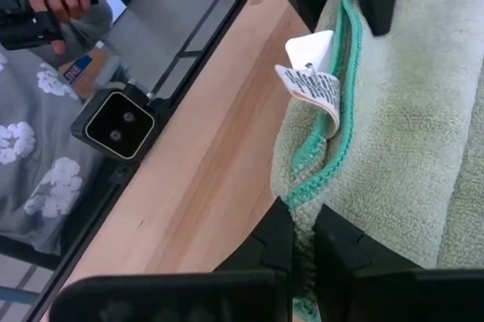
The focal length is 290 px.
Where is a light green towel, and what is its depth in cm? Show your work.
Position in the image: (380, 171)
Endpoints: (282, 127), (459, 167)
Size in pixels = sqrt((459 - 282)**2 + (167 - 127)**2) = 181 px
Actual size ~ 7.5 cm
Distance from the camera = focal length * actual size / size in pixels = 290 * 7.5 / 181 = 12.0 cm
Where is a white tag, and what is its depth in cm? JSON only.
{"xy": [312, 86], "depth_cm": 11.2}
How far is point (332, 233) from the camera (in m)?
0.076
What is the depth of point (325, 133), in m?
0.110
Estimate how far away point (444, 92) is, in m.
0.132
